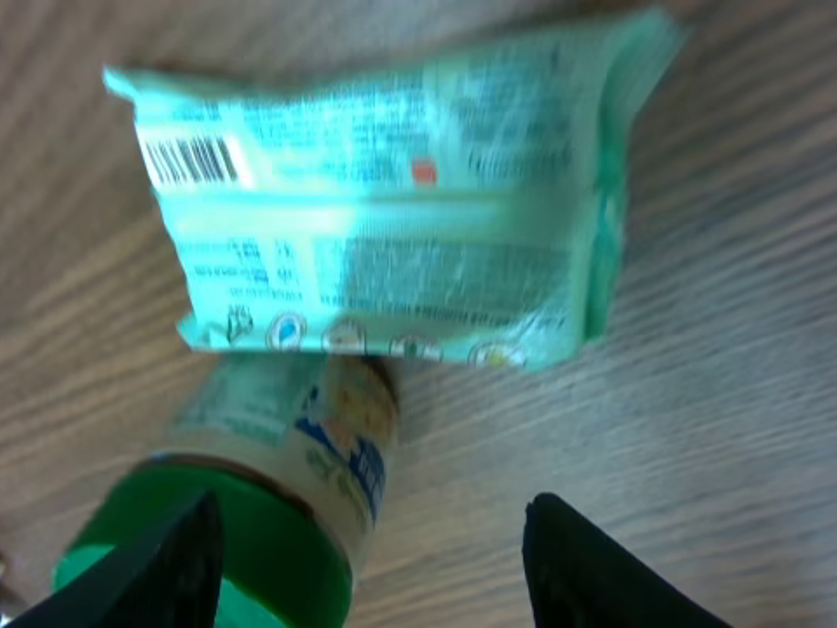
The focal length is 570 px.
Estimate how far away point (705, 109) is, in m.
0.122
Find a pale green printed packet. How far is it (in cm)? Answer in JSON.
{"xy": [393, 201], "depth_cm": 12.5}
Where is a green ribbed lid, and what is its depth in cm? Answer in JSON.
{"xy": [285, 583], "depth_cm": 11.4}
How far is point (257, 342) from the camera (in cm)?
15.6
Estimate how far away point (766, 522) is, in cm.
17.4
